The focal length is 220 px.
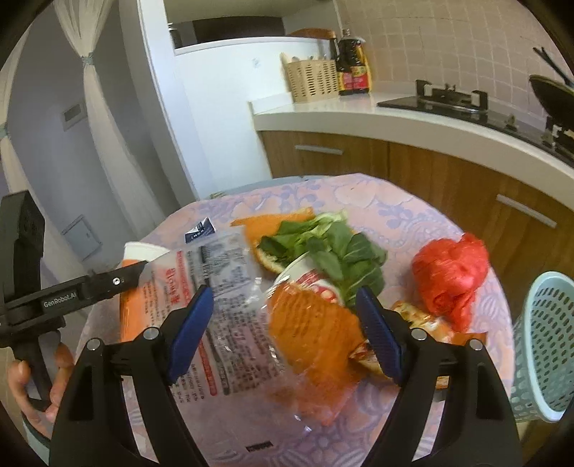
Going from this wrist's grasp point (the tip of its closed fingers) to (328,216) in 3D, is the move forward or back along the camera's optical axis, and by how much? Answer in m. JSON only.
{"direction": "forward", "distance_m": 0.107}

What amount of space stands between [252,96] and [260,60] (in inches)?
5.05

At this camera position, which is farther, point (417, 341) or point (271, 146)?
point (271, 146)

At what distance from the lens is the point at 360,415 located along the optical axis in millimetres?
114

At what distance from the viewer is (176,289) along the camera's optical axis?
136mm

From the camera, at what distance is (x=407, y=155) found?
346 mm

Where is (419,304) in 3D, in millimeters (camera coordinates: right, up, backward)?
(122, -65, -168)

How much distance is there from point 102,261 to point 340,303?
2.04 metres

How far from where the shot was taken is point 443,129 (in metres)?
0.26

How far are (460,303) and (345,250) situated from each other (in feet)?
0.38

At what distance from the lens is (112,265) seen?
4.781ft

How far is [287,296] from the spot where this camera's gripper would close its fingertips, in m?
0.008

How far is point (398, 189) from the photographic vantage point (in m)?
0.32

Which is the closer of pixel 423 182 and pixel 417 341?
pixel 417 341

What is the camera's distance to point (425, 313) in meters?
0.15

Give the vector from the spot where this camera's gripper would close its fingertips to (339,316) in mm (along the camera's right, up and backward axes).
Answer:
(33, -17, -3)

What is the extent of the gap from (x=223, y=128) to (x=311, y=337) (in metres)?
0.56

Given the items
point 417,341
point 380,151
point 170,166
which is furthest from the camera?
point 170,166

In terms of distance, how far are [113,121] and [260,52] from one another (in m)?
0.55

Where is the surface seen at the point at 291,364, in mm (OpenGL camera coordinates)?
(3, -72, -106)

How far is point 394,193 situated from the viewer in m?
0.31

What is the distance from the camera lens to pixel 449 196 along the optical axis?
32.1cm

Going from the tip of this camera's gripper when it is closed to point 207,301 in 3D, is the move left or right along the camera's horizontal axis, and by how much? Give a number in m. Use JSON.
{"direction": "left", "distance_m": 0.041}

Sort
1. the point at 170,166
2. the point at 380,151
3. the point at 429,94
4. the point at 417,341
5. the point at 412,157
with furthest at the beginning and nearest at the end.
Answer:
the point at 170,166 → the point at 429,94 → the point at 380,151 → the point at 412,157 → the point at 417,341

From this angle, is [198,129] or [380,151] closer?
[380,151]

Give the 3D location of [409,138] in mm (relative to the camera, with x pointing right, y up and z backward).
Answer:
(214, 165, -315)

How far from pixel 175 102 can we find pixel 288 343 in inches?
21.25
